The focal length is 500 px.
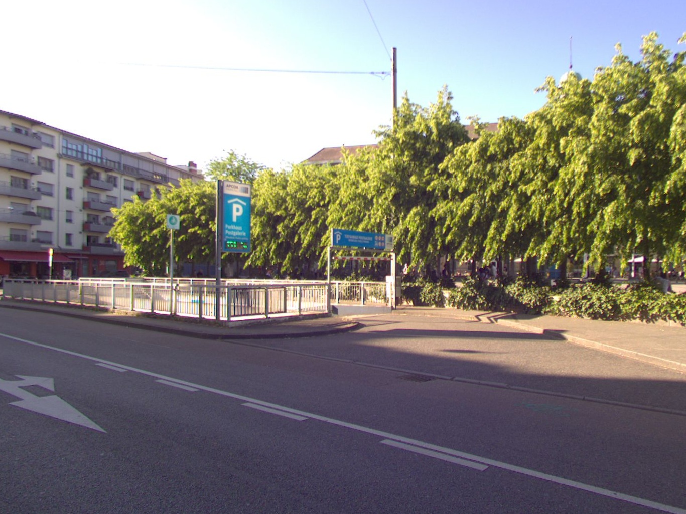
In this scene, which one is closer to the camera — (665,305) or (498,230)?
(665,305)

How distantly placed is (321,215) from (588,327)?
52.2 ft

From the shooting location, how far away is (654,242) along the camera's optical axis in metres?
13.8

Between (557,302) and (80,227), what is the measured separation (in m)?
63.4

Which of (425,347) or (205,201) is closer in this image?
(425,347)

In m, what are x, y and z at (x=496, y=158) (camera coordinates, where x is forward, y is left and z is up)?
(17.50, -5.37, 3.35)

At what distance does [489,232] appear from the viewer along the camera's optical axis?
16.5m

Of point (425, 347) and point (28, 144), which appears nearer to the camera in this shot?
point (425, 347)

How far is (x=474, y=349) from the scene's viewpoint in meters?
10.2

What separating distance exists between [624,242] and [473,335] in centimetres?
536

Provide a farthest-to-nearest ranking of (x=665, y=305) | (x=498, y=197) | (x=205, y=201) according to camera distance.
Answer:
1. (x=205, y=201)
2. (x=498, y=197)
3. (x=665, y=305)

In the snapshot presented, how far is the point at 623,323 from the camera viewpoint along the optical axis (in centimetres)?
1350

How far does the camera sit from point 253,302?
553 inches

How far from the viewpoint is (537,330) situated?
41.6ft

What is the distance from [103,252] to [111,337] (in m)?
59.3

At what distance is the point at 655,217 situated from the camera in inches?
500

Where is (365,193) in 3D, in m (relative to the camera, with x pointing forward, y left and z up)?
(22.43, -1.00, 2.78)

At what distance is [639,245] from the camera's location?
43.5 ft

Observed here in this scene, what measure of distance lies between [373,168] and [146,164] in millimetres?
63244

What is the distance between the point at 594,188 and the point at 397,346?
738 cm

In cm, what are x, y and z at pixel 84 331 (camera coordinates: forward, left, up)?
(1368, 705, -198)

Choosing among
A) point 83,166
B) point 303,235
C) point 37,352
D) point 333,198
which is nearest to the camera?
point 37,352

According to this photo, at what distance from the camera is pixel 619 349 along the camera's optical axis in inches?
379
